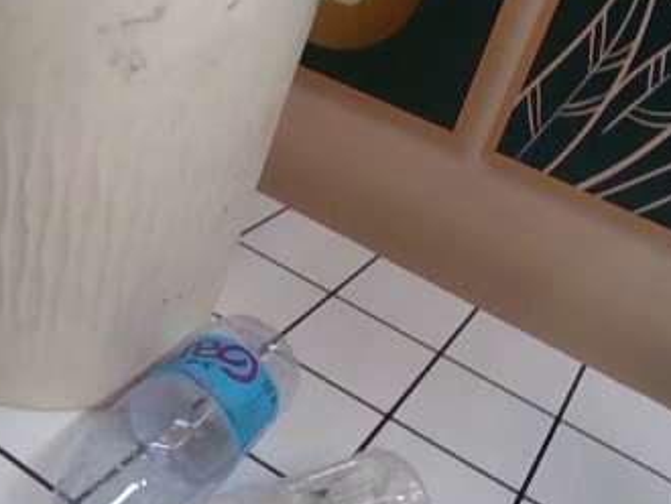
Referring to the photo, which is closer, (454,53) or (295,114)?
(454,53)

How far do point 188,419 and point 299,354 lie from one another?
18.4 centimetres

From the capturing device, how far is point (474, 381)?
61.5 centimetres

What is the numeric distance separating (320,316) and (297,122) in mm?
252

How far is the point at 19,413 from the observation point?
0.456 meters

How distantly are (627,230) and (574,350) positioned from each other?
0.409 feet

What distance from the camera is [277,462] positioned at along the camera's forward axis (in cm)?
48.3

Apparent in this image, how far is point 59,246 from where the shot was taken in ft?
1.299

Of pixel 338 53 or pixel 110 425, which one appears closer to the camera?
pixel 110 425

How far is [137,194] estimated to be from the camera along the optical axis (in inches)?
15.38

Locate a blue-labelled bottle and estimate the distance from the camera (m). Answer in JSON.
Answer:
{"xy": [175, 442], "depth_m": 0.399}

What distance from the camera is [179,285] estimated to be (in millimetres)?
453

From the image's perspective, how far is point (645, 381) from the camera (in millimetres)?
735

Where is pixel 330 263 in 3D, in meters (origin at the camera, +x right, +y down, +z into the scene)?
(-0.005, 0.010, 0.700)

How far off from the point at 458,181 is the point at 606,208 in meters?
0.132

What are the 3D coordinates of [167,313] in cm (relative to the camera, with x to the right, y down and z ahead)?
(-9.7, 3.6, 46.0)

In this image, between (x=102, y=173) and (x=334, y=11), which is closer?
(x=102, y=173)

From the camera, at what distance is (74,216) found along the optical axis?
1.270ft
